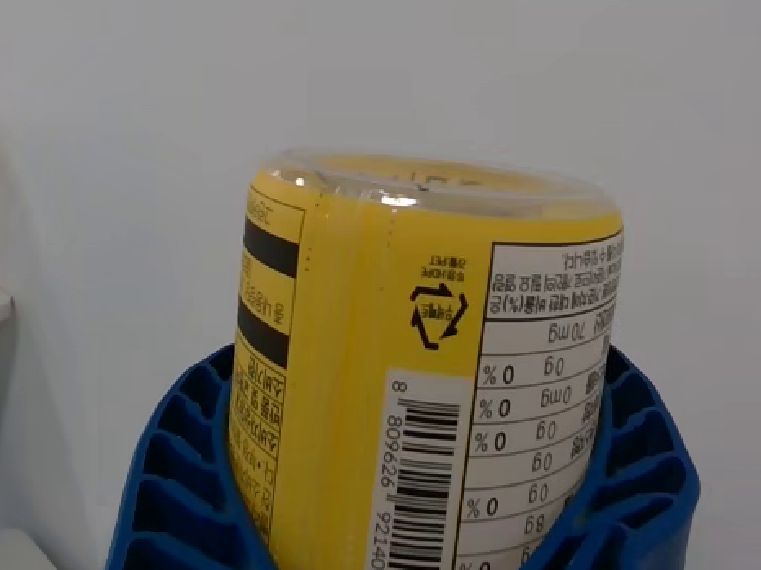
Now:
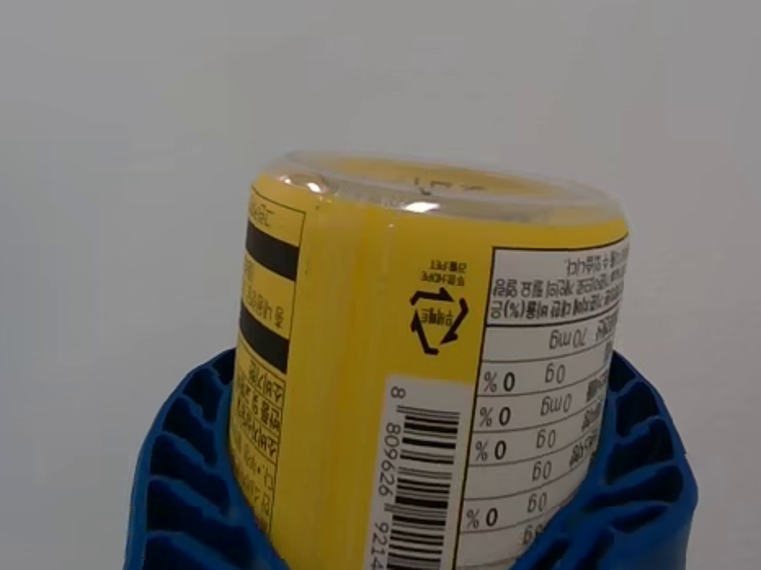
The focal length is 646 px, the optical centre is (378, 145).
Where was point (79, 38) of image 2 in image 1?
[184, 88]
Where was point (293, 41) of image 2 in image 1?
[356, 80]
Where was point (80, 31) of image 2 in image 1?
[185, 82]
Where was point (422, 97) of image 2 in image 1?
[462, 119]
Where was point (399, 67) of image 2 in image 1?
[442, 96]
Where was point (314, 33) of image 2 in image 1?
[372, 72]
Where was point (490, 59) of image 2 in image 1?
[513, 85]
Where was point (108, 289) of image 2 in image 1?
[235, 285]
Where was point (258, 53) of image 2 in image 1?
[329, 90]
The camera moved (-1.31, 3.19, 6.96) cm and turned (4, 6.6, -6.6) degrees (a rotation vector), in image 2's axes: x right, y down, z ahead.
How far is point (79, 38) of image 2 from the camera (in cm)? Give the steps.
Same point in image 1: (184, 88)
Lens distortion: small
Without the rotation = (184, 88) rotated by (-4, -6.6, 6.6) degrees = (107, 105)
Shift in y = 105 − 38 = 67 px
Pixels from centre = 105 − 145 = -40 px
Depth = (focal length × move down − pixels from centre × move ahead) ÷ shift = (646 × 3.19 − (-40) × 6.96) ÷ 67 = (2060.74 − (-278.4)) ÷ 67 = 2339.14 ÷ 67 = 34.9 cm
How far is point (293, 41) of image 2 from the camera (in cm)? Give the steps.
Same point in image 1: (356, 80)
Lens distortion: small
Without the rotation = (356, 80) rotated by (-4, -6.6, 6.6) degrees = (286, 118)
Shift in y = 118 − 41 = 77 px
Pixels from centre = 118 − 145 = -27 px
Depth = (focal length × move down − pixels from centre × move ahead) ÷ shift = (646 × 3.19 − (-27) × 6.96) ÷ 77 = (2060.74 − (-187.92)) ÷ 77 = 2248.66 ÷ 77 = 29.2 cm
